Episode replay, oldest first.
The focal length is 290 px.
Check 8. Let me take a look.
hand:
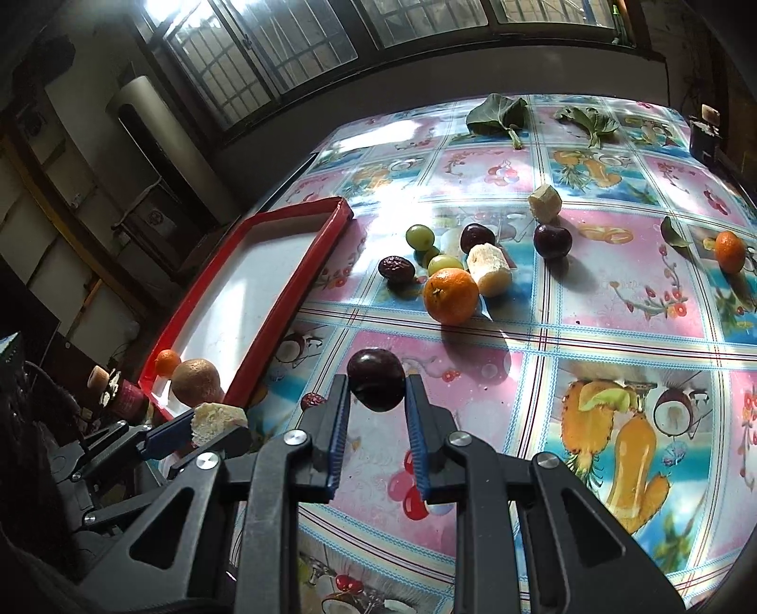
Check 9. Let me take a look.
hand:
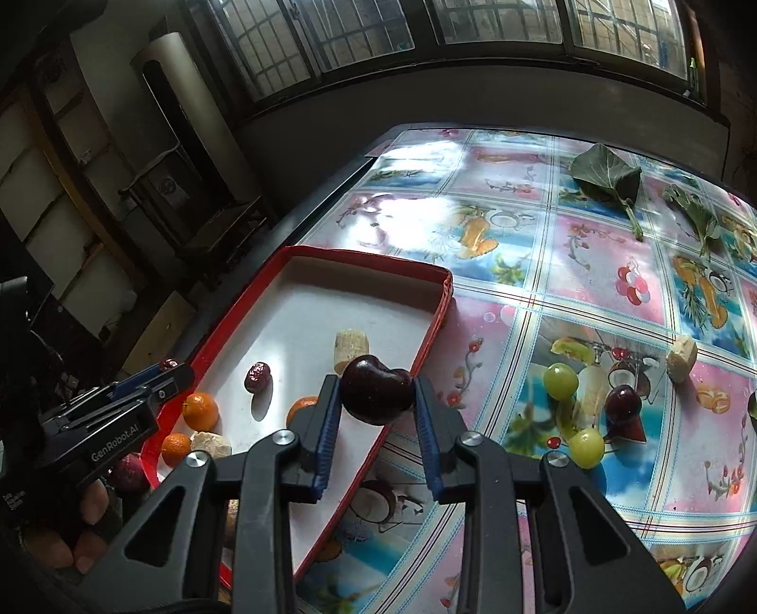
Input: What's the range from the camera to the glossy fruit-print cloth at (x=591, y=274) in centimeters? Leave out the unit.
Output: 21.1
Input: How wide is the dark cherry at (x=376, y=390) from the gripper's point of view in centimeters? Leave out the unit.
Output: 3.0
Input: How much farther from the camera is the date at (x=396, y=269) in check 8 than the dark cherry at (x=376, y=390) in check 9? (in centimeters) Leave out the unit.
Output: 11.5
